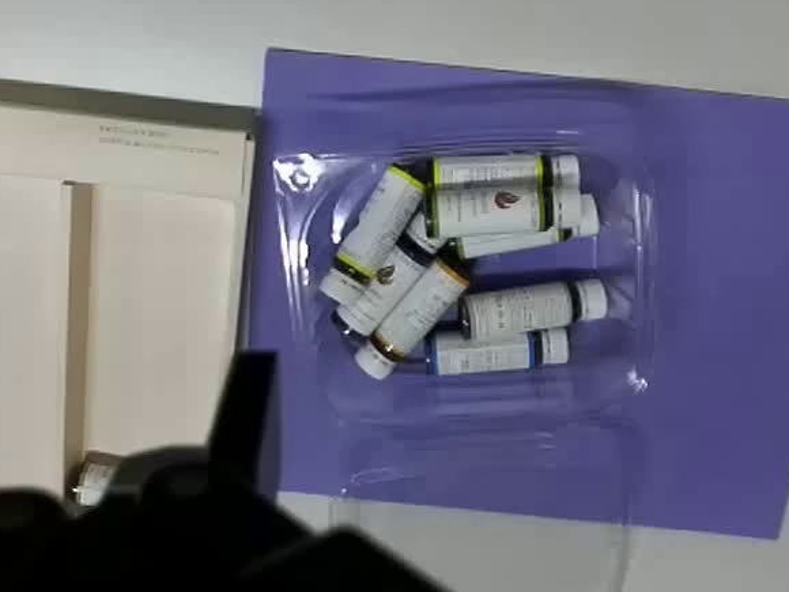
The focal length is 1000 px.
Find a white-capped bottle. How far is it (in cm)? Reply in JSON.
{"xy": [551, 305], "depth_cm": 53.5}
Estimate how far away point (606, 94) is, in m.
0.525
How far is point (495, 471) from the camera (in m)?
0.599
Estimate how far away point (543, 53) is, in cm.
52.0
